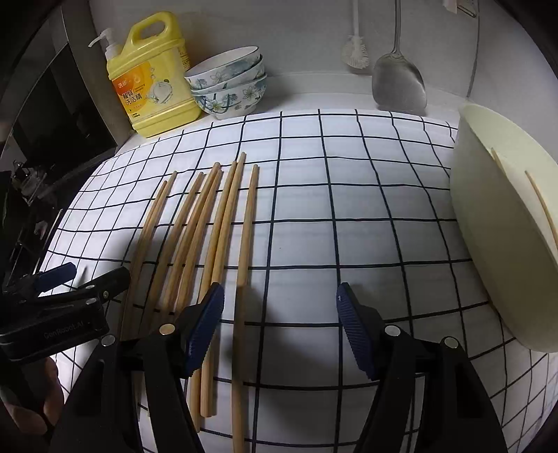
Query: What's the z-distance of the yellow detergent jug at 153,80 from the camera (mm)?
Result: Approx. 220 mm.
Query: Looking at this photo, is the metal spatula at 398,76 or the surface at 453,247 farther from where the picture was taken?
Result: The metal spatula at 398,76.
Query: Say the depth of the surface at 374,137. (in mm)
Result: Approx. 211 mm.
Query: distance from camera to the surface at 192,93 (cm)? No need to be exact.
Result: Approx. 24 cm.
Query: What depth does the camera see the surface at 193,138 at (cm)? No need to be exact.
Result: Approx. 25 cm.
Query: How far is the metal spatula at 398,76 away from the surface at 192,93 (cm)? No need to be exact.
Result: Approx. 30 cm.
